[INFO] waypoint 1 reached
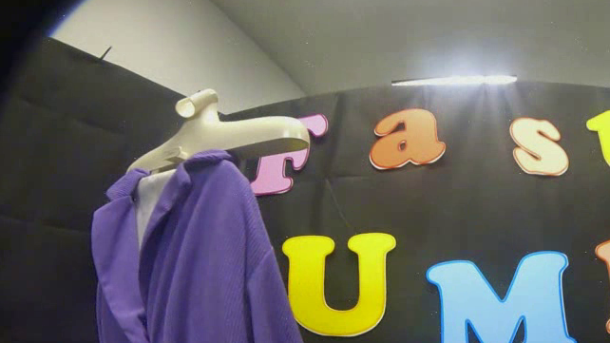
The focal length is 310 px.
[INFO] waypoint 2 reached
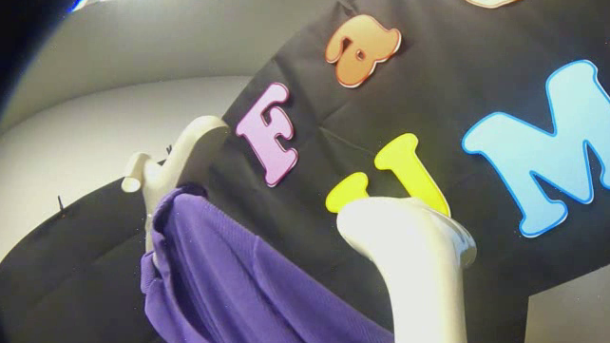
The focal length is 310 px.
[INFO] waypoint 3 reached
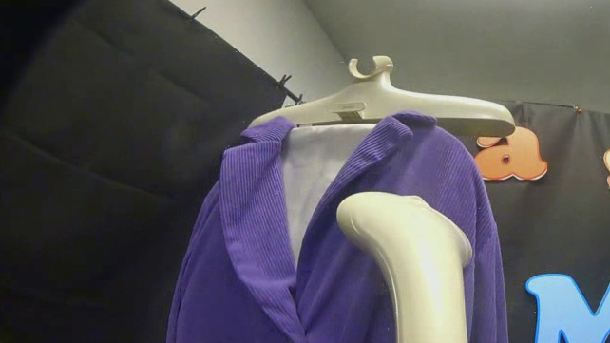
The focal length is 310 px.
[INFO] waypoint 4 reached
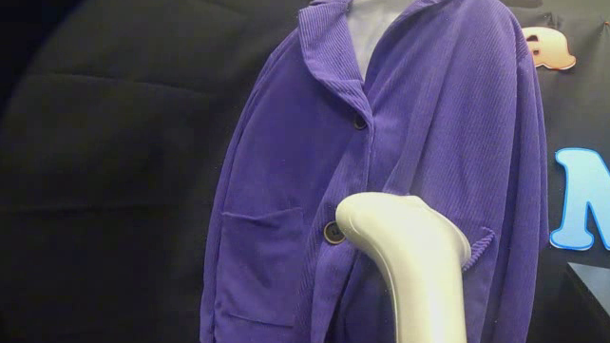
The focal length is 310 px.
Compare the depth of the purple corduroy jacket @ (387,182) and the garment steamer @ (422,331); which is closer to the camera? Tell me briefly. Pretty sure it's the garment steamer.
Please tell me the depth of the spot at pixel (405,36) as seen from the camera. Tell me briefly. Maybe 0.31m.
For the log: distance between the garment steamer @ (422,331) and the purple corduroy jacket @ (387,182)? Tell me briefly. Estimated: 0.18m.
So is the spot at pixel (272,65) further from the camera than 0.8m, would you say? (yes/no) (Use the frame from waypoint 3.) Yes.
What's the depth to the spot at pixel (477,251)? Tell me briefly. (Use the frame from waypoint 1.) I'd say 0.62m.
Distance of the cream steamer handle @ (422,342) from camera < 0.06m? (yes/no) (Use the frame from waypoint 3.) No.
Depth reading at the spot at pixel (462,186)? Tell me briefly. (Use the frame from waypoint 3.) The depth is 0.26m.
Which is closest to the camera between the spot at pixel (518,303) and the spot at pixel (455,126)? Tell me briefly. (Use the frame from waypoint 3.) The spot at pixel (455,126), I think.
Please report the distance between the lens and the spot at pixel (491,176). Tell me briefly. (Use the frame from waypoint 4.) It's 0.24m away.
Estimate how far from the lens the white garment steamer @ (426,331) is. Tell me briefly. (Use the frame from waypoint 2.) Somewhere near 0.10m.
